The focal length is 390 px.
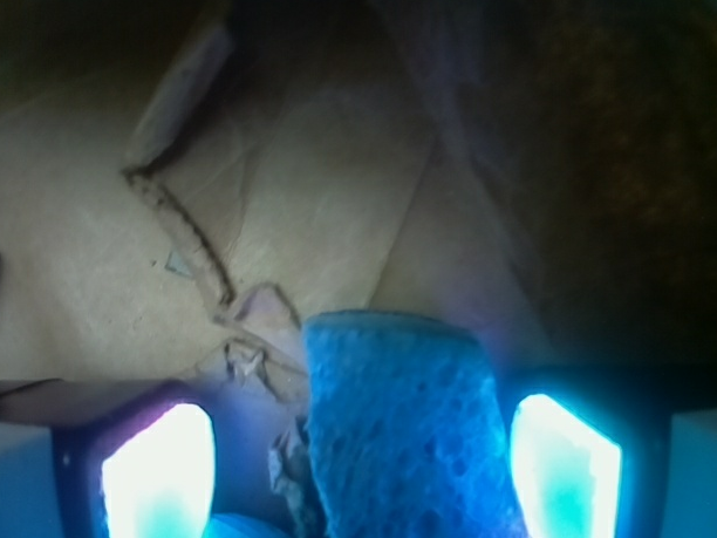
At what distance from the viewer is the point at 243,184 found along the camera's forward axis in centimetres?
7.3

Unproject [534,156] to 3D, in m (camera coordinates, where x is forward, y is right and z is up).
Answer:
(0.070, 0.032, 0.020)

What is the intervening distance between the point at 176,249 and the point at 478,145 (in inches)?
2.38

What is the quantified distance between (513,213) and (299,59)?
5.1 cm

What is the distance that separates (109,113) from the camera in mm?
75

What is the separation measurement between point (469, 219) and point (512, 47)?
32 millimetres

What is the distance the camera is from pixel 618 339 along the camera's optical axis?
2.72 inches

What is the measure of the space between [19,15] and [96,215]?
5.2 centimetres

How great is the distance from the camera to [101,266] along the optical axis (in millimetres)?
71

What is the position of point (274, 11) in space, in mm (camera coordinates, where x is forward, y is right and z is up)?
(75, -17, 52)

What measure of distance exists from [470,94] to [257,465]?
7.9 centimetres

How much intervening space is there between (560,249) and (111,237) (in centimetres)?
8.5

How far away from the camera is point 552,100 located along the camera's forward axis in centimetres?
6.7

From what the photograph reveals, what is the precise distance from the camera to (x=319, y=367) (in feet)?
0.228

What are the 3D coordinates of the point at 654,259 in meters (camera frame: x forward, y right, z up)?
(0.066, 0.052, 0.002)

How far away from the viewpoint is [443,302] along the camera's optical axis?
7.3 centimetres

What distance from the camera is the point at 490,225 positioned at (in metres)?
0.073

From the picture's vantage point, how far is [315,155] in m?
0.074
